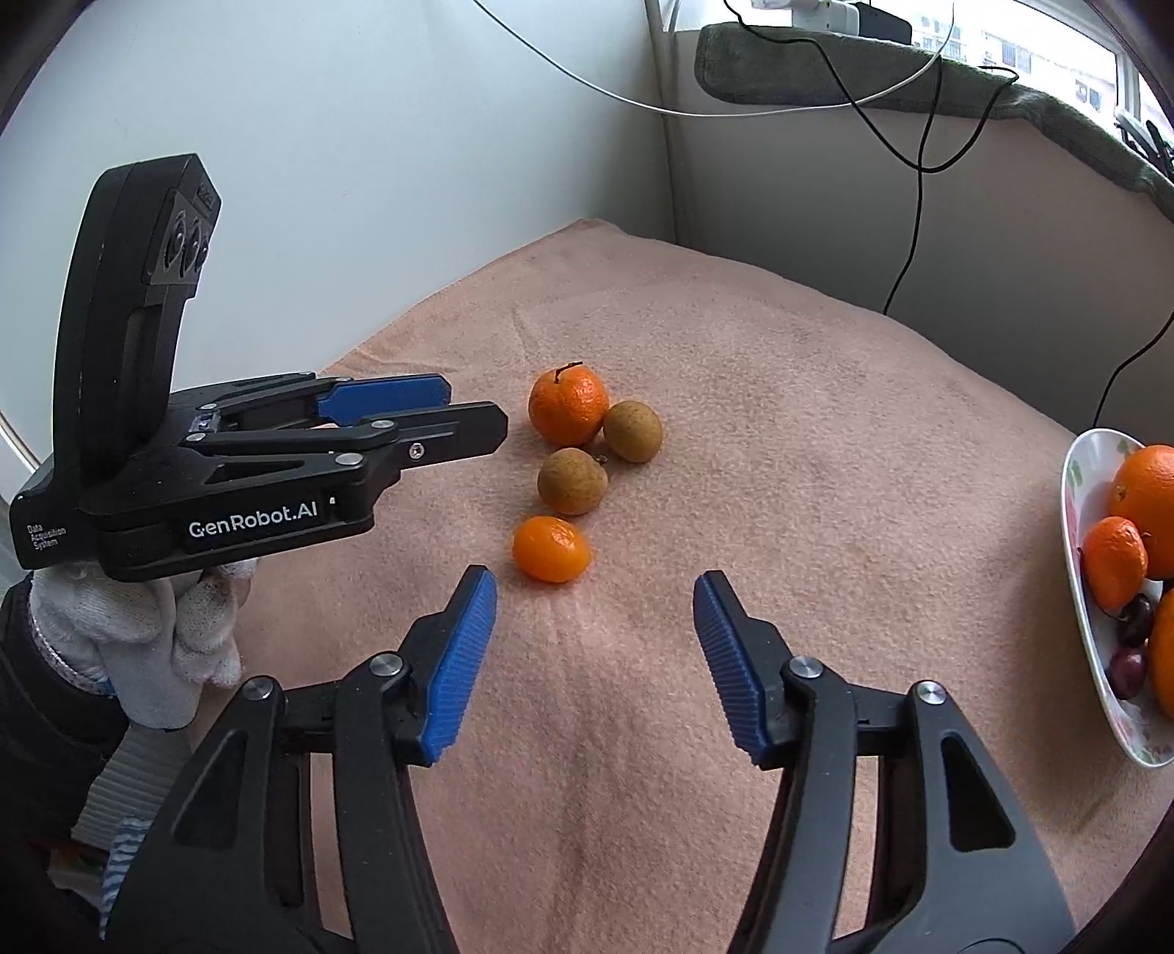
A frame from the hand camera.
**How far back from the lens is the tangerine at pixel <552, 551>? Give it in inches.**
6.2 in

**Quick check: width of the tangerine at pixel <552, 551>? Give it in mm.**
29 mm

